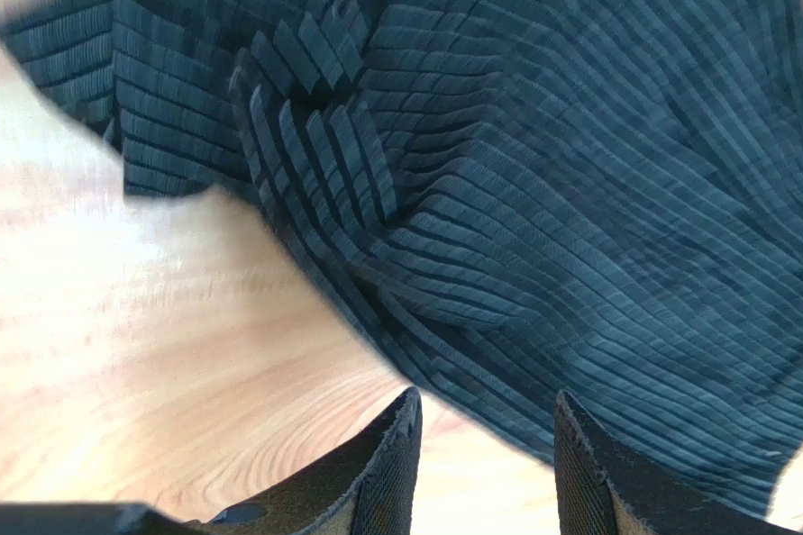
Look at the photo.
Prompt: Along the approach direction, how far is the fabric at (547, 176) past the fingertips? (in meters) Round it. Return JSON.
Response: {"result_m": 0.05}

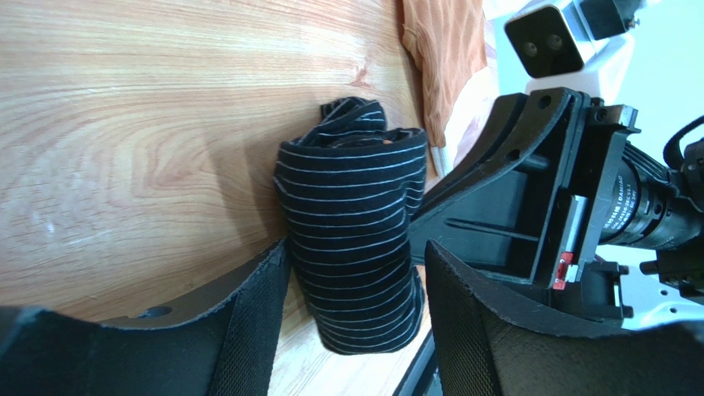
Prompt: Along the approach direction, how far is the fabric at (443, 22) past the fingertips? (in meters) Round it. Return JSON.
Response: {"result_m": 0.27}

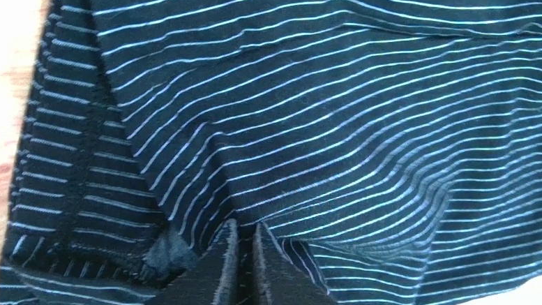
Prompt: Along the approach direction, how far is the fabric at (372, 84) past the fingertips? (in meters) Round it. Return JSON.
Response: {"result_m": 0.05}

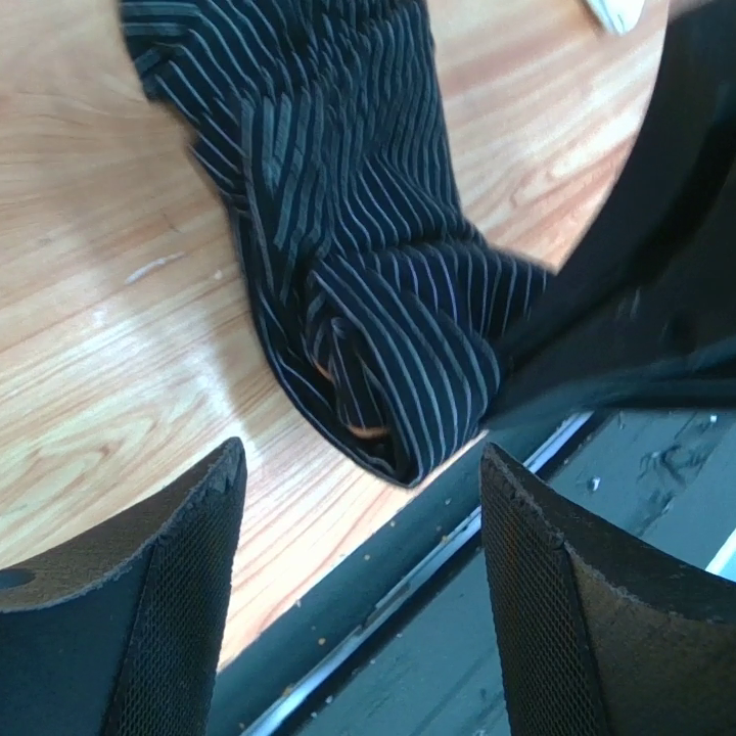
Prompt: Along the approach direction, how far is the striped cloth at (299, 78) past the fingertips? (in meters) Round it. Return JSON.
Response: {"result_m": 0.11}

